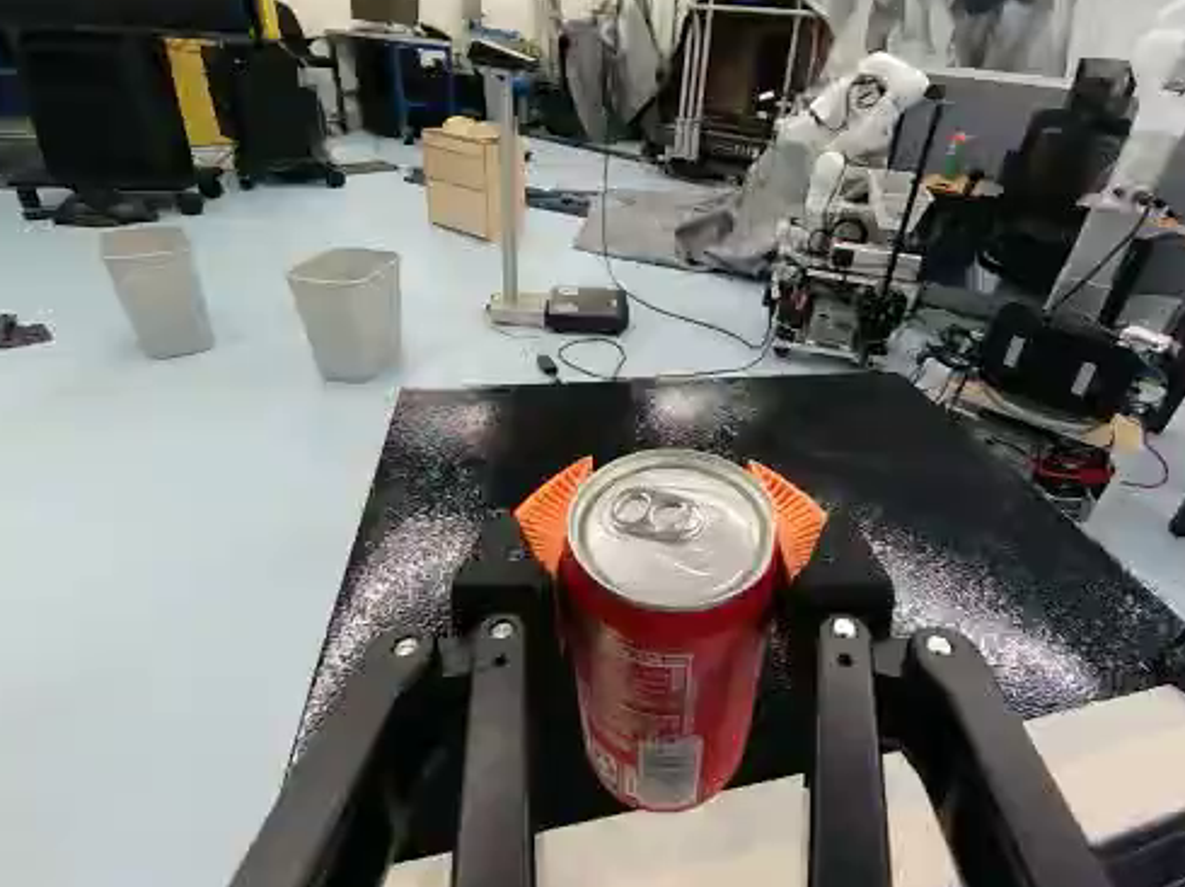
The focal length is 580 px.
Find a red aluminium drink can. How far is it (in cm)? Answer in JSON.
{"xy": [668, 561], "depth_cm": 14.0}
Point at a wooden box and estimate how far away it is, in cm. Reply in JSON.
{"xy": [465, 148], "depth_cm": 316.5}
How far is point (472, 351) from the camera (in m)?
2.246
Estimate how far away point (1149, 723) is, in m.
0.274
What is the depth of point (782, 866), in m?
0.211
